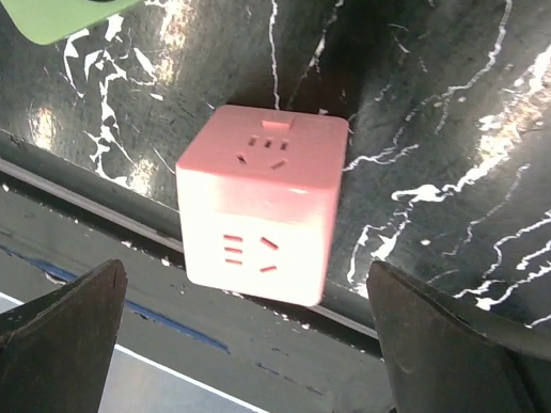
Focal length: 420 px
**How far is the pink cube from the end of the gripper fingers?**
around 34 mm

